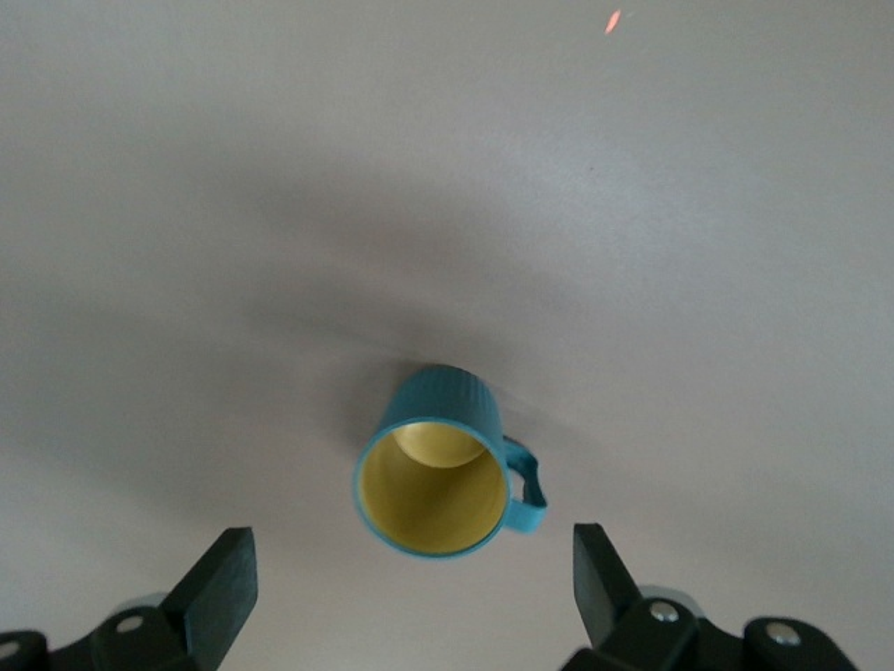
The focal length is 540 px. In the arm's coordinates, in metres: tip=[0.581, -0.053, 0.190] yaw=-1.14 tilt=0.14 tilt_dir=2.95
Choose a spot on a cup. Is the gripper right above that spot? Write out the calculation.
Cup: at (433, 481)
Going straight down, the gripper lands at: (456, 357)
Error right in the image ~ -0.015 m
Error up in the image ~ -0.080 m
Image right, in the arm's axes = (cos(yaw), sin(yaw)) = (cos(-1.14), sin(-1.14)) = (0.418, -0.909)
Image up, in the arm's axes = (-sin(yaw), cos(yaw)) = (0.909, 0.418)
Move = error right * image right + error up * image up = -0.015 * (0.418, -0.909) + (-0.080) * (0.909, 0.418) = (-0.079, -0.020) m
New position = tip + move = (0.581, -0.053) + (-0.079, -0.020) = (0.502, -0.073) m
Length of the move = sqrt((-0.079)**2 + (-0.020)**2) = 0.081 m
Lined up (within 0.02 m)? 0.081 >= 0.02, so no
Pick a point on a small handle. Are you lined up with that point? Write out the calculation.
Small handle: at (525, 513)
Going straight down, the gripper lands at: (456, 357)
Error right in the image ~ 0.042 m
Error up in the image ~ -0.066 m
Image right, in the arm's axes = (cos(yaw), sin(yaw)) = (cos(-1.14), sin(-1.14)) = (0.418, -0.909)
Image up, in the arm's axes = (-sin(yaw), cos(yaw)) = (0.909, 0.418)
Move = error right * image right + error up * image up = 0.042 * (0.418, -0.909) + (-0.066) * (0.909, 0.418) = (-0.042, -0.066) m
New position = tip + move = (0.581, -0.053) + (-0.042, -0.066) = (0.539, -0.119) m
Length of the move = sqrt((-0.042)**2 + (-0.066)**2) = 0.078 m
Lined up (within 0.02 m)? 0.078 >= 0.02, so no
